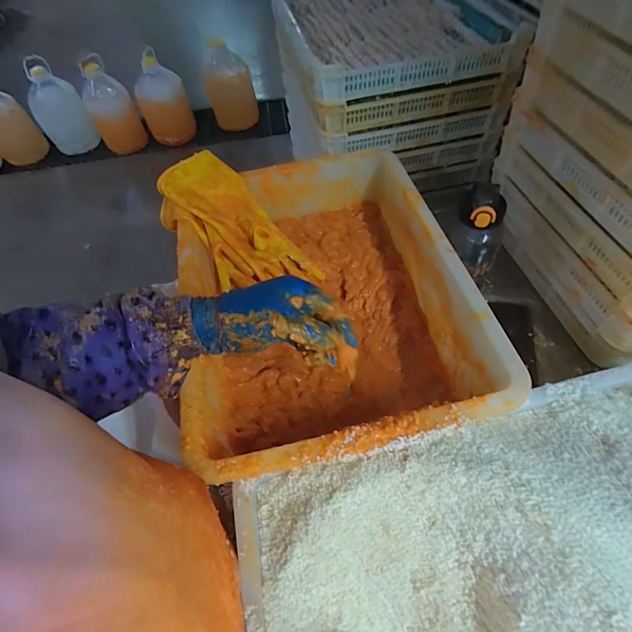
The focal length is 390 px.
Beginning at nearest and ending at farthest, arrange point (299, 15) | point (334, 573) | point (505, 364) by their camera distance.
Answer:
point (334, 573), point (505, 364), point (299, 15)

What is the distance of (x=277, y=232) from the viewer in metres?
0.719

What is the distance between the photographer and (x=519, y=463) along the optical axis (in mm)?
388

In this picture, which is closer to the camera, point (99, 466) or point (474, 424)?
point (99, 466)

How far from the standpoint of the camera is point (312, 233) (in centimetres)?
77.7

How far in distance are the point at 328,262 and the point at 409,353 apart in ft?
0.737

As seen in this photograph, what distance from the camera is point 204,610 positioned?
0.263 metres

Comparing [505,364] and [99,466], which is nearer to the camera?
[99,466]

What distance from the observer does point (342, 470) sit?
42.0 cm

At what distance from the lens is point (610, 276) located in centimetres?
56.7

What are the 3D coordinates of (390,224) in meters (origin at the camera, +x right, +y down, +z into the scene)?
(0.143, -0.174, 0.748)

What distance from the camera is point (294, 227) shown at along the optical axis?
2.580 feet

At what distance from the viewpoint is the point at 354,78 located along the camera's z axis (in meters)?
0.777

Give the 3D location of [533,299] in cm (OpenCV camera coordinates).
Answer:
(39.2, -2.9, 70.5)

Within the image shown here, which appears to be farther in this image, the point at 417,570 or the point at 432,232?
the point at 432,232

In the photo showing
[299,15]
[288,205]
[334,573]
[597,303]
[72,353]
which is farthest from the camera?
[299,15]

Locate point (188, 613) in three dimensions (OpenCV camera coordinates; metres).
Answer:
(-0.081, 0.188, 0.247)

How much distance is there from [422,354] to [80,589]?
0.536 meters

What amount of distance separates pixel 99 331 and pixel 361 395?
1.244ft

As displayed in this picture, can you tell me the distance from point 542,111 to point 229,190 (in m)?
0.552

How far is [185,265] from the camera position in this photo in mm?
602

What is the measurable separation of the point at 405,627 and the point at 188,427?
308 millimetres

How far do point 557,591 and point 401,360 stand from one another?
0.351m
